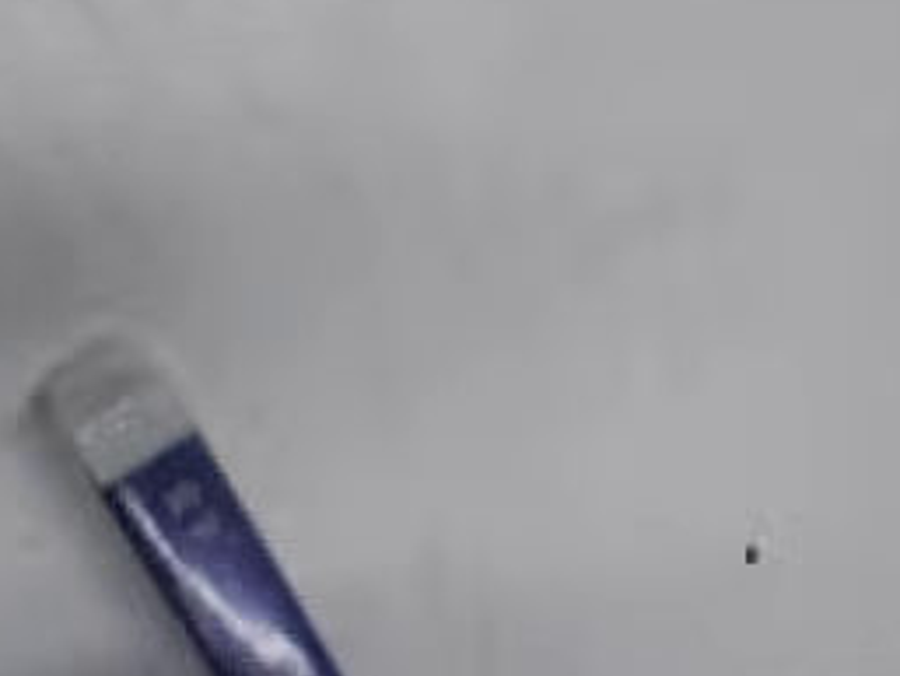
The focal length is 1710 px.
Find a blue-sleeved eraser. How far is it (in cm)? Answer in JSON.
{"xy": [218, 593], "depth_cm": 16.2}
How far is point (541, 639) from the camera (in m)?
0.19
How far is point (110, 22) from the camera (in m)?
0.16
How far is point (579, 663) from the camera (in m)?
0.19
